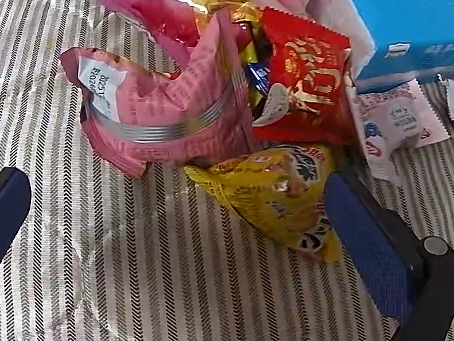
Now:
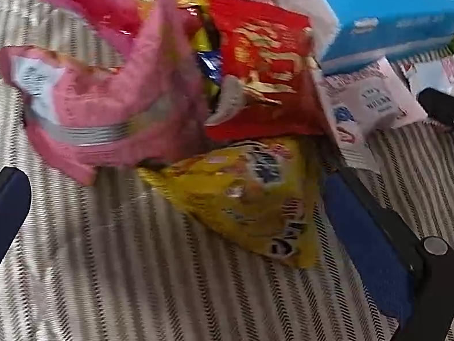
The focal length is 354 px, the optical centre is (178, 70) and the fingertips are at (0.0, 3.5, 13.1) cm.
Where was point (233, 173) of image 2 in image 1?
[279, 170]
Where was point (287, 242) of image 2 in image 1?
[316, 237]
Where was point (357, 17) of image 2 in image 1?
[392, 41]
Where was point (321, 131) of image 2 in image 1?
[351, 143]
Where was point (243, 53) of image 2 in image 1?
[291, 65]
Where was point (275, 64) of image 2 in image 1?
[317, 77]
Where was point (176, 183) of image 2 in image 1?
[222, 179]
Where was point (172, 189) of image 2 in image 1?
[217, 185]
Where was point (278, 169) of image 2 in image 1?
[315, 169]
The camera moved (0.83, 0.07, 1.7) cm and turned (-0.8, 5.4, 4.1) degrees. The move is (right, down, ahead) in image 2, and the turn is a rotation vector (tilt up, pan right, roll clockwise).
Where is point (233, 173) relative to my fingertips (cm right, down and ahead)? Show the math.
Same point in image 1: (279, 170)
Lens distortion: too large to triangulate
Estimated depth ≈ 12.2 cm
Right of the camera ≈ 2.0 cm
Down from the camera ≈ 3.7 cm
From the fingertips = (right, down, depth) − fingertips = (2.0, 3.7, 12.2) − (0.0, 3.5, 13.1) = (2.0, 0.2, -0.9) cm
Between the fingers? yes
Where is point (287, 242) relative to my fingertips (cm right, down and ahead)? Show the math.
Same point in image 1: (316, 237)
Lens distortion: too large to triangulate
Estimated depth ≈ 13.3 cm
Right of the camera ≈ 4.6 cm
Down from the camera ≈ 7.3 cm
From the fingertips = (right, down, depth) − fingertips = (4.6, 7.3, 13.3) − (0.0, 3.5, 13.1) = (4.6, 3.8, 0.2) cm
Between the fingers? no
